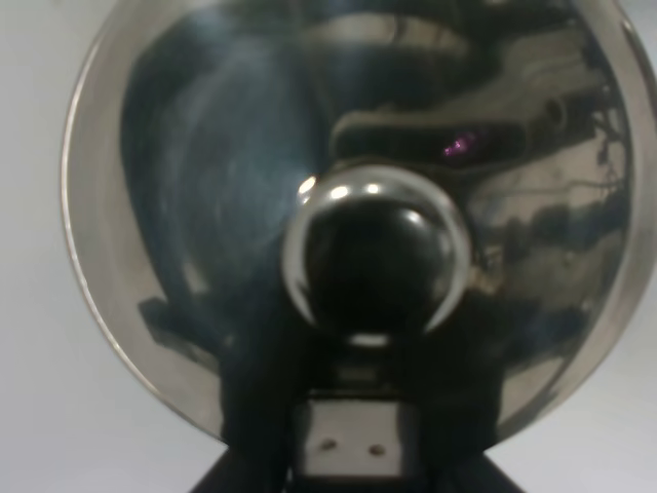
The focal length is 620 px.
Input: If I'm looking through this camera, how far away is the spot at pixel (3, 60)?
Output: The depth is 25.4 centimeters.
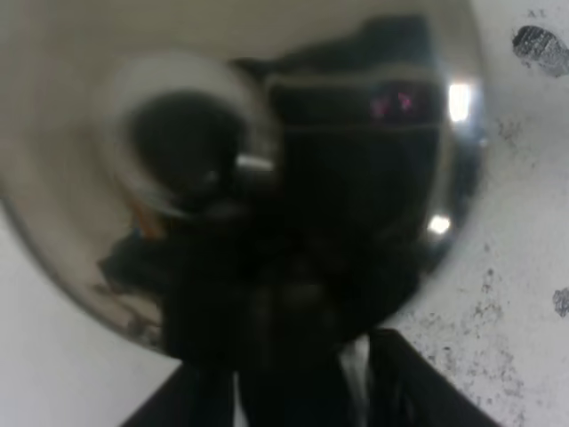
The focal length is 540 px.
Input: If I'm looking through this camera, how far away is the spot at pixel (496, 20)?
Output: The depth is 15.9 centimeters.
